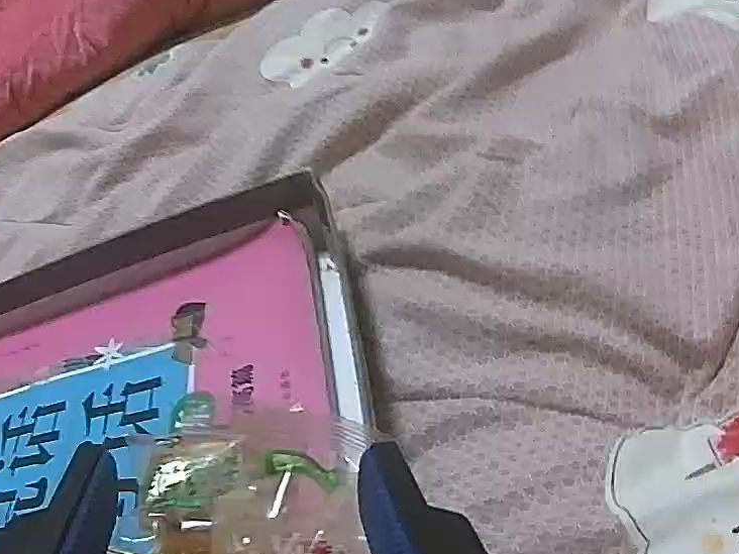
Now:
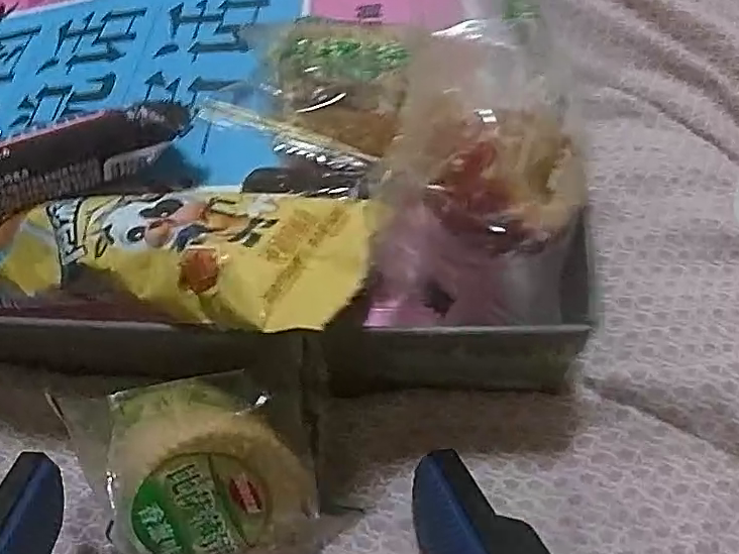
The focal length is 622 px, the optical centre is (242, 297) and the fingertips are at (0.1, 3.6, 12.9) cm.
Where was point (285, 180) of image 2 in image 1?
out of view
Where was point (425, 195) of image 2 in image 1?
out of view
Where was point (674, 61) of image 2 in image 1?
[534, 335]
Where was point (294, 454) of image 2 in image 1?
out of view
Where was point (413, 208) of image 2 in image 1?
out of view
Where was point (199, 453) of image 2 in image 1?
out of view
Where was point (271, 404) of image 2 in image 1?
out of view
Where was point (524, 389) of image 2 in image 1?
out of view
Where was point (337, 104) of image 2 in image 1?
[194, 527]
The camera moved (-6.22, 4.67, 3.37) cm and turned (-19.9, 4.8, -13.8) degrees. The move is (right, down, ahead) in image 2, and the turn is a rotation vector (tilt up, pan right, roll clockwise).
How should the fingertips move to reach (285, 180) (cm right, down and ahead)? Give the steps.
Same point in image 1: out of view, so can't triangulate
Estimated depth ≈ 13.7 cm
Right of the camera = (x - centre x) × depth / focal length = (285 - 242) × 13.7 / 622 = 0.9 cm
Down from the camera = (y - centre y) × depth / focal length = (180 - 297) × 13.7 / 622 = -2.6 cm
From the fingertips = (right, down, depth) - fingertips = (0.9, -2.6, 13.7) - (0.1, 3.6, 12.9) = (0.8, -6.2, 0.8) cm
Is that point where the fingertips would close? no
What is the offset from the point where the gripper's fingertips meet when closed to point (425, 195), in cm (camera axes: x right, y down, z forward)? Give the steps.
Same point in image 1: out of view, so can't triangulate
Estimated depth ≈ 11.5 cm
Right of the camera ≈ 3.5 cm
Down from the camera ≈ -2.0 cm
From the fingertips = (right, down, depth) - fingertips = (3.5, -2.0, 11.5) - (0.1, 3.6, 12.9) = (3.4, -5.6, -1.4) cm
Is that point where the fingertips would close? no
